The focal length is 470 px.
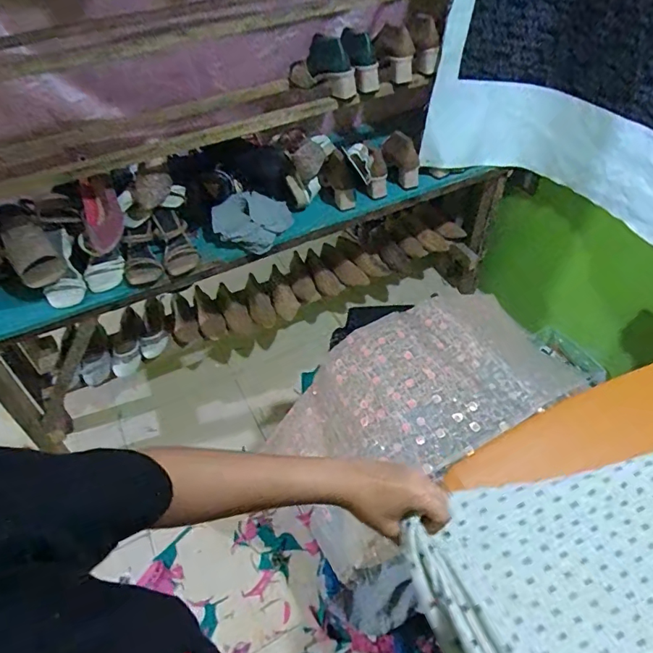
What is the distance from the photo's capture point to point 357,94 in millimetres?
1178

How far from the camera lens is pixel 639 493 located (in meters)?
0.588

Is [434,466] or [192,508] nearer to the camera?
[192,508]

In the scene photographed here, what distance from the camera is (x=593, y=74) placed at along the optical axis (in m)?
1.143

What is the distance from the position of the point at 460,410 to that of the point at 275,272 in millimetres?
963

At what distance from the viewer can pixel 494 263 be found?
1.732 m

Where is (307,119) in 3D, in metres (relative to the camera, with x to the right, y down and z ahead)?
(-0.049, -0.526, 1.204)

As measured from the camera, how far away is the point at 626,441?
73.5 centimetres

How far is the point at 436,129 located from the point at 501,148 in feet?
0.710

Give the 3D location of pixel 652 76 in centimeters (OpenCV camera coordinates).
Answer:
(70.7, -54.2, 102.4)

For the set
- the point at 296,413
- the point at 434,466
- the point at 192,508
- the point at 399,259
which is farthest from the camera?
the point at 399,259

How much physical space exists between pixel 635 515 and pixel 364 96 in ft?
3.445

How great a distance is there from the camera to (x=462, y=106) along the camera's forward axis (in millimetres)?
1256

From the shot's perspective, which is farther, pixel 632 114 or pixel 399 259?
pixel 399 259

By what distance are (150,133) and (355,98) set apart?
0.529 metres

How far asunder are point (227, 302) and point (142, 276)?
0.449 m

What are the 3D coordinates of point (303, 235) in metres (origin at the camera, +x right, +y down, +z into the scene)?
(-0.062, -0.247, 1.286)

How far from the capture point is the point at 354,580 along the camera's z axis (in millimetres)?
1158

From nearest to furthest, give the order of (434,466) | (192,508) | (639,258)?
(192,508)
(434,466)
(639,258)

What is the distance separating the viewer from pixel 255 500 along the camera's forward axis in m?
0.443

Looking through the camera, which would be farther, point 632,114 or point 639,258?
point 639,258

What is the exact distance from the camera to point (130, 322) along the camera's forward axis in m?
1.469

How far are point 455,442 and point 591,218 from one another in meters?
0.956
